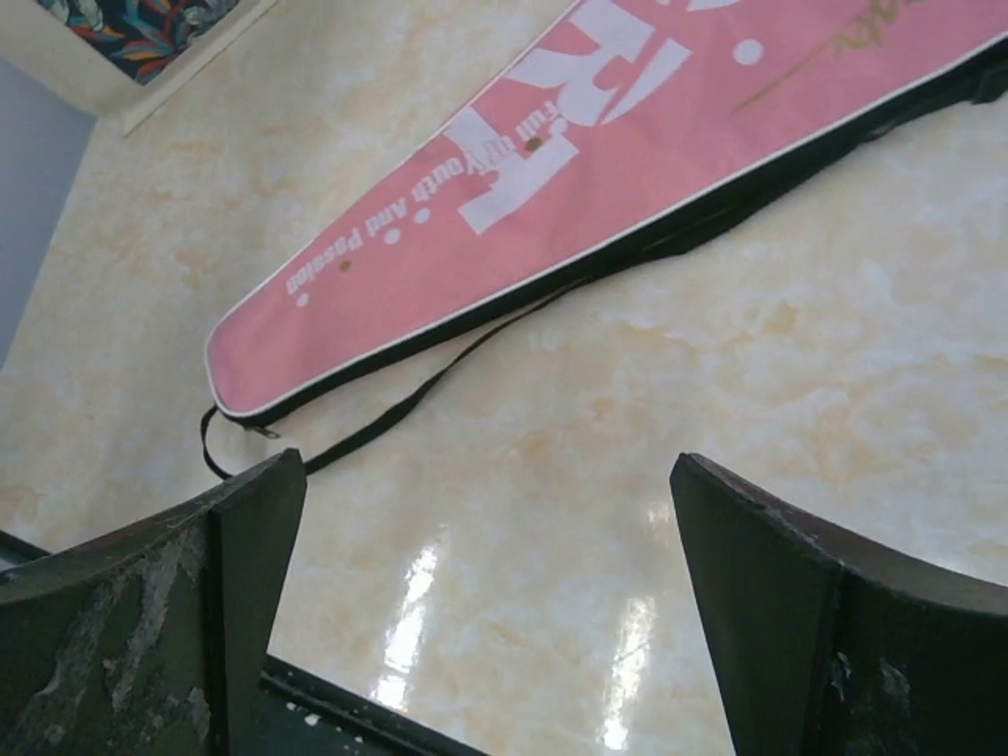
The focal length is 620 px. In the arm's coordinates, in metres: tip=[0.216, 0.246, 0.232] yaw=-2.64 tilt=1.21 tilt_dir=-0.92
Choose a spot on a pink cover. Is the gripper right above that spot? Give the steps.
Pink cover: at (641, 103)
Going straight down, the gripper lands at: (640, 529)
Gap right in the image ≈ 0.024 m
Gap up in the image ≈ 0.252 m
Image right, in the arm's axes = (cos(yaw), sin(yaw)) = (cos(-2.64), sin(-2.64)) = (-0.877, -0.481)
Image up, in the arm's axes = (-sin(yaw), cos(yaw)) = (0.481, -0.877)
Move = gap right × image right + gap up × image up = 0.024 × (-0.877, -0.481) + 0.252 × (0.481, -0.877) = (0.100, -0.233) m
Target = tip + move = (0.216, 0.246) + (0.100, -0.233) = (0.316, 0.013) m
Length of the move = √(0.100² + (-0.233)²) = 0.254 m
Lined up (within 0.02 m)? 0.254 ≥ 0.02, so no
